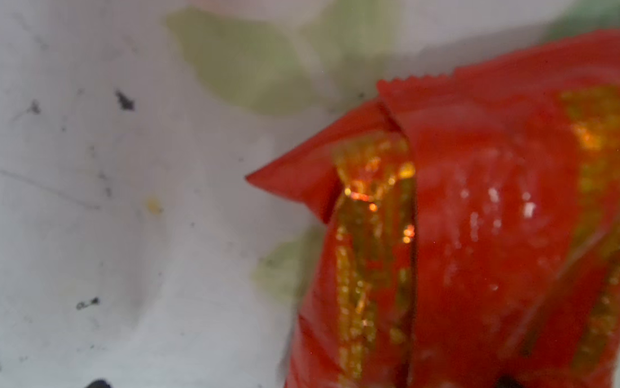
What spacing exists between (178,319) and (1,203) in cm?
6.1

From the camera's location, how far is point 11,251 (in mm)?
112

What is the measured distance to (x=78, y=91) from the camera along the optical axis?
9.6 centimetres

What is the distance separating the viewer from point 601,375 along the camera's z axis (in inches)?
3.32

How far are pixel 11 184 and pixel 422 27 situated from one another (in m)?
0.117

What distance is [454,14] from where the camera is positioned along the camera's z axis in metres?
0.082

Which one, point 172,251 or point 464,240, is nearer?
point 464,240

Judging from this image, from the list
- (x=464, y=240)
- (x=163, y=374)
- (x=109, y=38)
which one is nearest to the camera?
(x=464, y=240)

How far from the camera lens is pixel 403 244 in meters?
0.073

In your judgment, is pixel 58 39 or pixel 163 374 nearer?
pixel 58 39

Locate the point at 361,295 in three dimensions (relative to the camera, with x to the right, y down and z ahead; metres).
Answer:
(0.010, 0.019, 0.077)

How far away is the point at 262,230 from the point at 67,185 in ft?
0.184

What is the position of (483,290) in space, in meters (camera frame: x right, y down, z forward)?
(0.033, 0.017, 0.074)

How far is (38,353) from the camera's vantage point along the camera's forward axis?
121 mm

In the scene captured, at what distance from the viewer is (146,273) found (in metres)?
0.108

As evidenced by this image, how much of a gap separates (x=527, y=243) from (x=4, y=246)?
13.8 centimetres

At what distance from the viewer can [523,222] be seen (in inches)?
2.72

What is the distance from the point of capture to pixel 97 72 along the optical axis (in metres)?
0.095

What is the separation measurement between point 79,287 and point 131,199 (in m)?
0.033

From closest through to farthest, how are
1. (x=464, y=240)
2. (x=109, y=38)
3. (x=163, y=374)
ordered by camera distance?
1. (x=464, y=240)
2. (x=109, y=38)
3. (x=163, y=374)

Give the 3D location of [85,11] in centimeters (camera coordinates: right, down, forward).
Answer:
(-5.5, -4.2, 9.1)

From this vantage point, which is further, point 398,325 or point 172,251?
point 172,251

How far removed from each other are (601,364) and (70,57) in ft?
0.460
